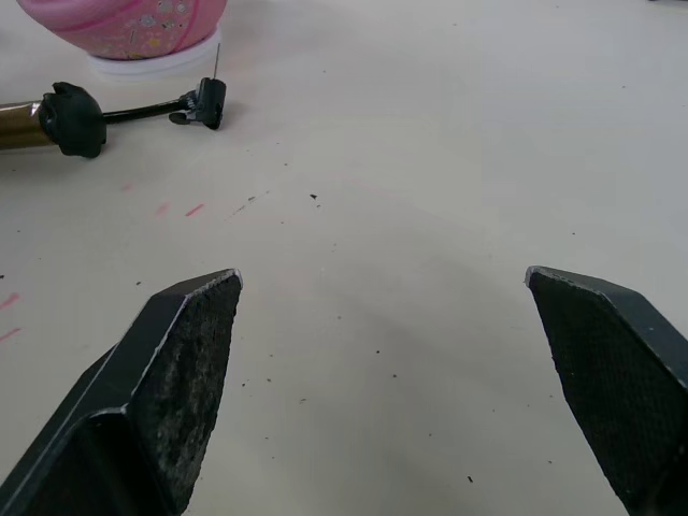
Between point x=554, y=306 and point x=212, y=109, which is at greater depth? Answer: point x=212, y=109
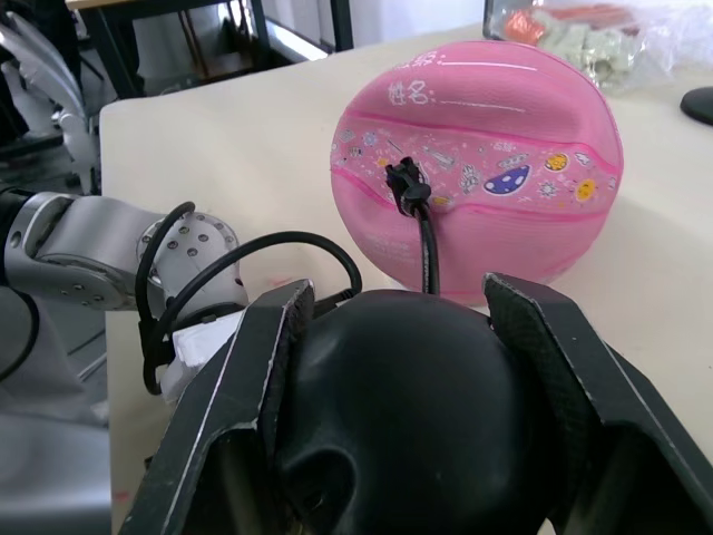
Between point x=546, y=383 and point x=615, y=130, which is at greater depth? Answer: point x=615, y=130
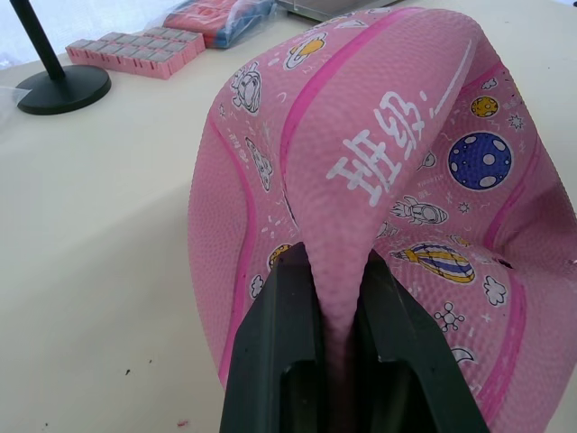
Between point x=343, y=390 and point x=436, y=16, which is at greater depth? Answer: point x=436, y=16
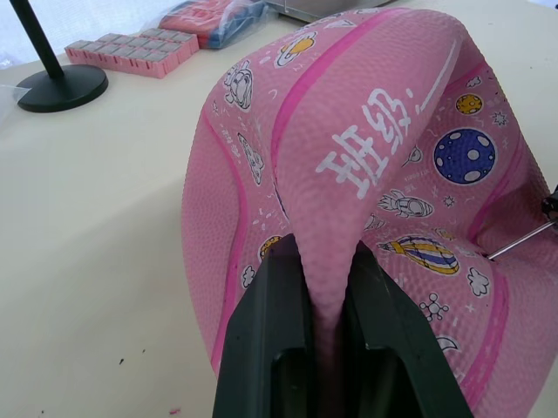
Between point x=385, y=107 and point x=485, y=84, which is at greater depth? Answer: point x=485, y=84
